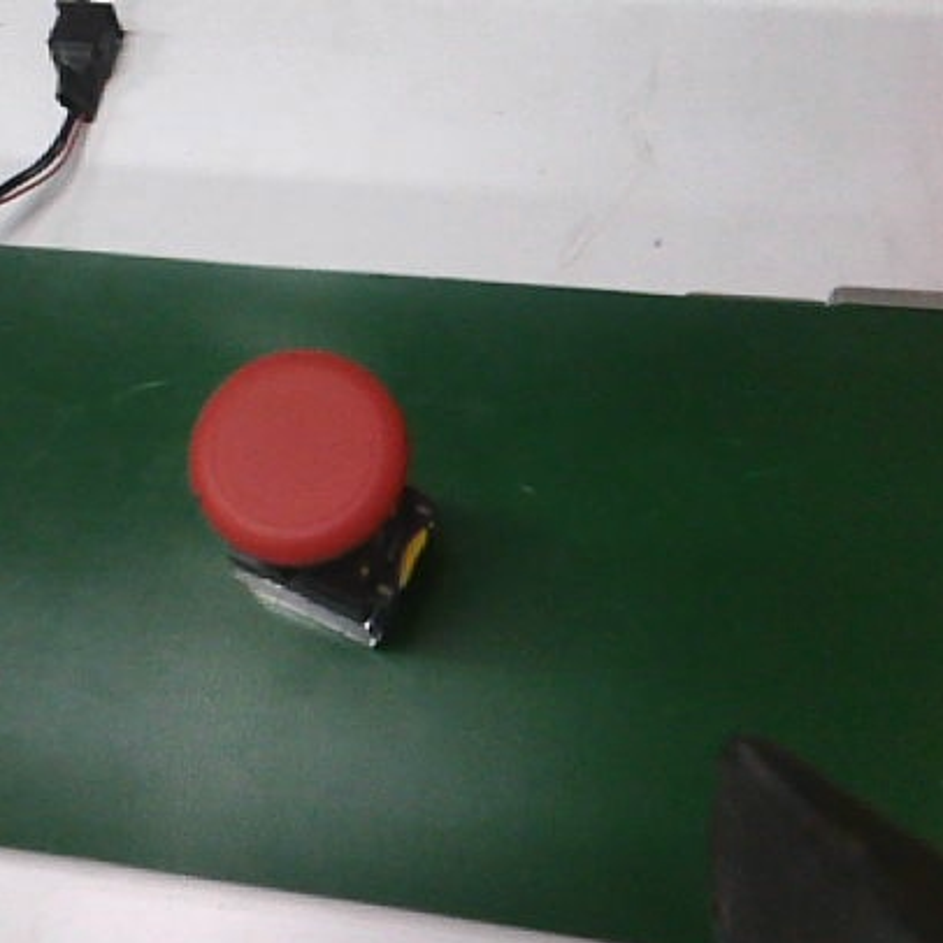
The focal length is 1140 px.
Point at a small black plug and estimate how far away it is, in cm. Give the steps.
Location: (77, 59)
Opposite edges: (48, 48), (111, 65)
Size in the image = sqrt((111 - 48)**2 + (65 - 48)**2) = 65 px
Real size ~ 2.1 cm
Distance from the camera = focal length * real size / size in the image = 1140 * 2.1 / 65 = 36.8 cm
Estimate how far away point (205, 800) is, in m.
0.251
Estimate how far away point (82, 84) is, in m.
0.390
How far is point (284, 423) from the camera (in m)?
0.191
